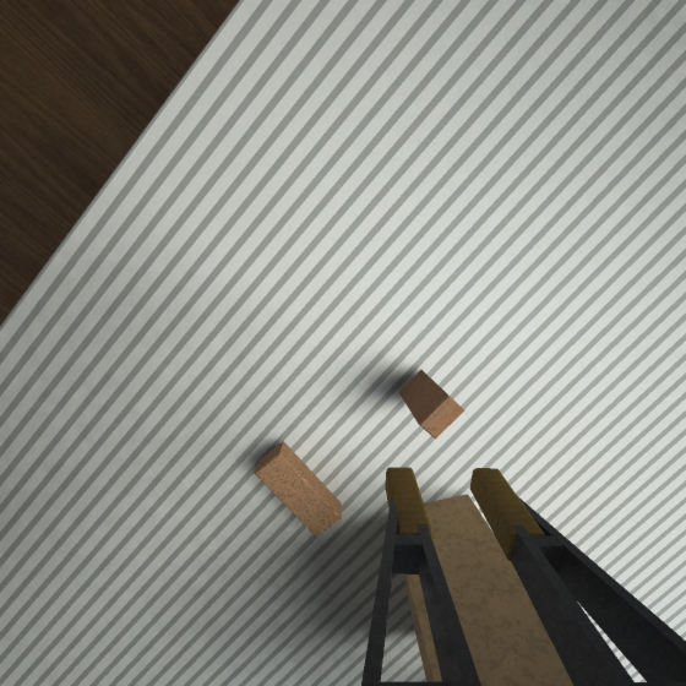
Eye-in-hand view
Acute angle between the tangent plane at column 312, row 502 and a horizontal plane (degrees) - 0°
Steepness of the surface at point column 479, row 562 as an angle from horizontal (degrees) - 90°
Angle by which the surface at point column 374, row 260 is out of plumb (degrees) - 90°
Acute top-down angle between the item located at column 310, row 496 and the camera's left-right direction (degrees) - 51°
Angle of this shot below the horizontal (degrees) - 79°
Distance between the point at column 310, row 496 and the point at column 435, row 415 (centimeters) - 10.7 centimetres
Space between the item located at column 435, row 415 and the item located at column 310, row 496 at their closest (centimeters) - 8.5 centimetres
